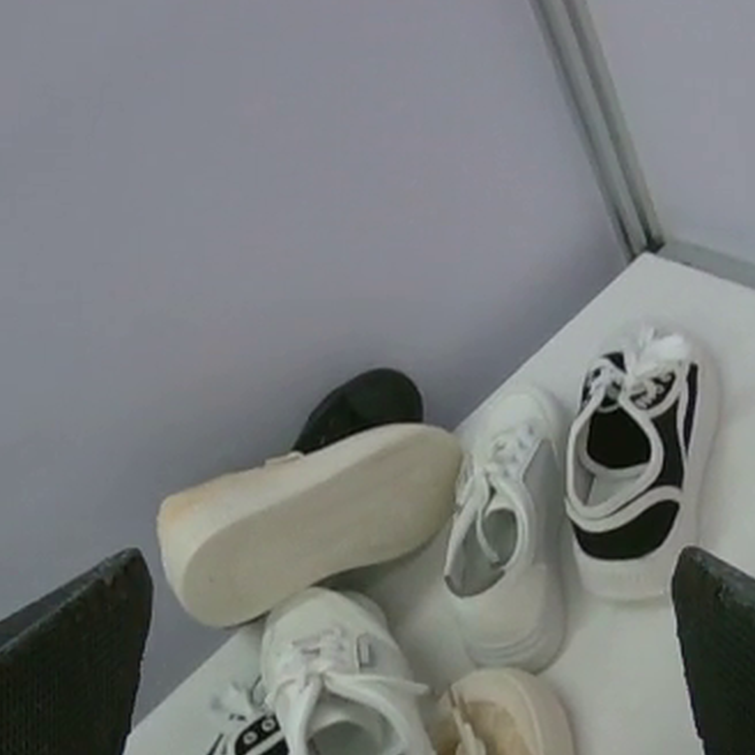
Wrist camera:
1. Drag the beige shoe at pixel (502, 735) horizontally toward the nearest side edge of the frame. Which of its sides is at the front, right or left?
right
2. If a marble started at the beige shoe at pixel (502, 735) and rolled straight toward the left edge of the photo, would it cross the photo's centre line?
yes
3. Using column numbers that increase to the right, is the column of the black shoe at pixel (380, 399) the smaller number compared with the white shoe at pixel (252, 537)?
no
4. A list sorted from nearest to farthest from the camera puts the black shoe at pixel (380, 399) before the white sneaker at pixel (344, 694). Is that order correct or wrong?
wrong
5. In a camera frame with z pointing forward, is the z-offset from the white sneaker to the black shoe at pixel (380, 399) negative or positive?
positive
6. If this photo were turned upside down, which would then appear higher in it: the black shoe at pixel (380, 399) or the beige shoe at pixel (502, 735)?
the beige shoe
